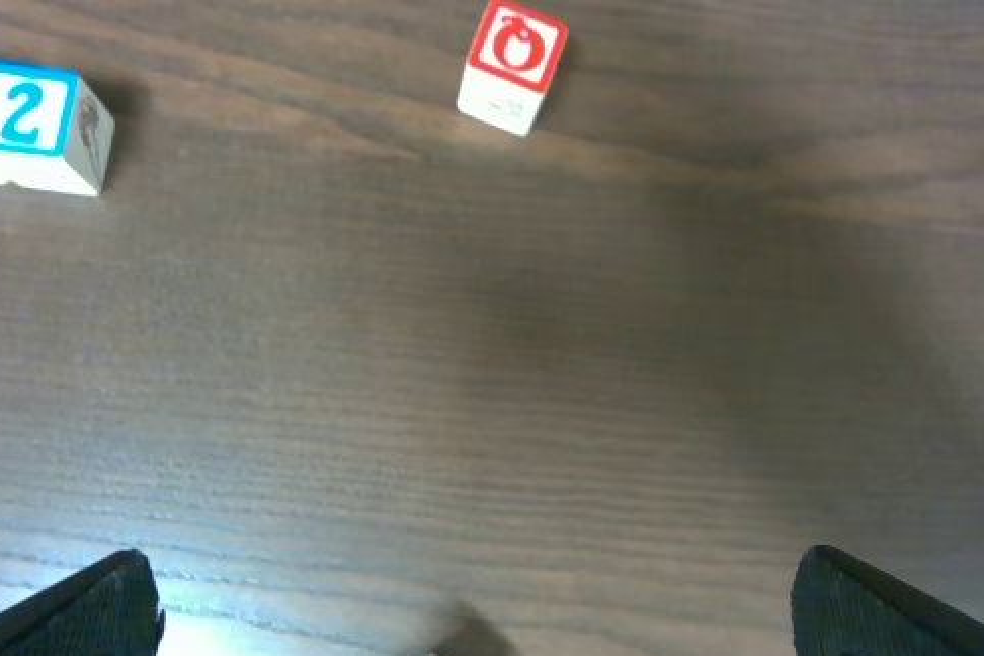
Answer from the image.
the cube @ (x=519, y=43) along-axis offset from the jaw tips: 7.1 inches
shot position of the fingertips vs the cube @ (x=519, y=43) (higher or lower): lower
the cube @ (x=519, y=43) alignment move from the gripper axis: right by 0.7 inches, then up by 3.0 inches
